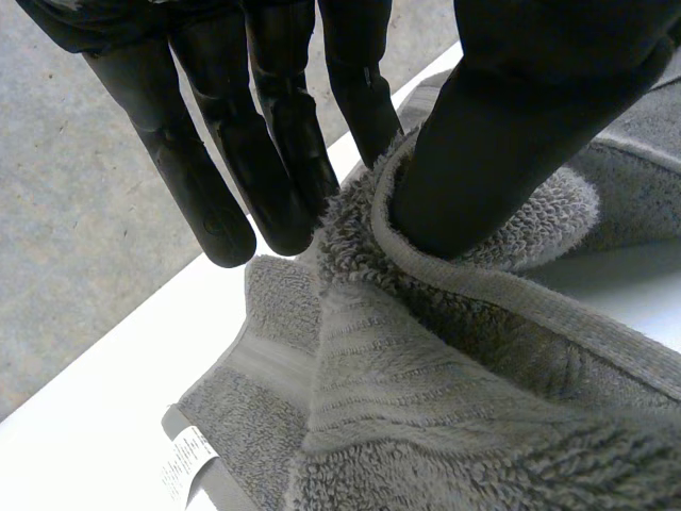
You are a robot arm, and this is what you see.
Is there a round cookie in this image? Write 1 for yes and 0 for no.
0

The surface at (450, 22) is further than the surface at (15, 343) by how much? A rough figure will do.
274mm

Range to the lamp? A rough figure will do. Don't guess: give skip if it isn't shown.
skip

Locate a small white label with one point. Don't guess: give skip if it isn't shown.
(187, 457)

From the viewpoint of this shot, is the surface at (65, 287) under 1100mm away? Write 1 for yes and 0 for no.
1

